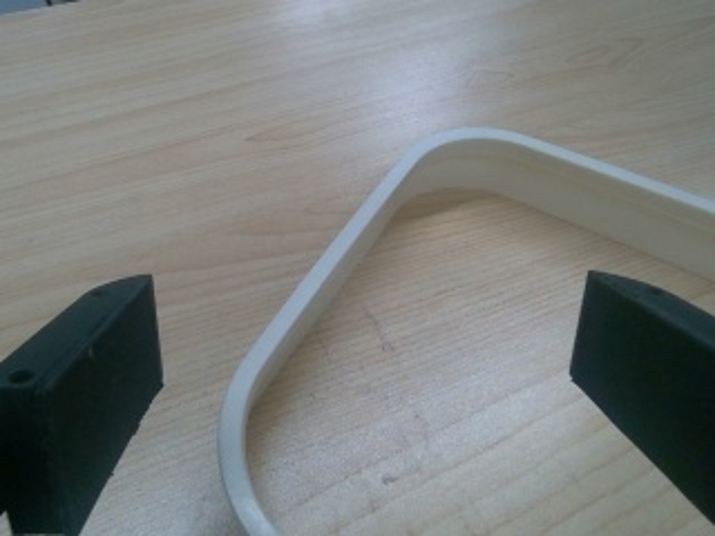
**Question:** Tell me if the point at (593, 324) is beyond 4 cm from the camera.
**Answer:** Yes

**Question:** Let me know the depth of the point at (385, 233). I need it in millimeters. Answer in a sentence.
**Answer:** Along the camera's viewing axis, the point at (385, 233) is 206 mm out.

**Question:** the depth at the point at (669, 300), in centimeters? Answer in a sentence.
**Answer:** The point at (669, 300) has a depth from the camera of 8.4 cm.

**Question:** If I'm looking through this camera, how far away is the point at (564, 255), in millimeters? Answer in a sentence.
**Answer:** From the viewpoint of this photo, the point at (564, 255) is 207 mm away.

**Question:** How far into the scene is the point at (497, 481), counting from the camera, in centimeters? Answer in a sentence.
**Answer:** The estimated depth of the point at (497, 481) from the camera is 15.1 cm.

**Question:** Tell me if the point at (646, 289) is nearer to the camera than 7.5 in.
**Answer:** Yes

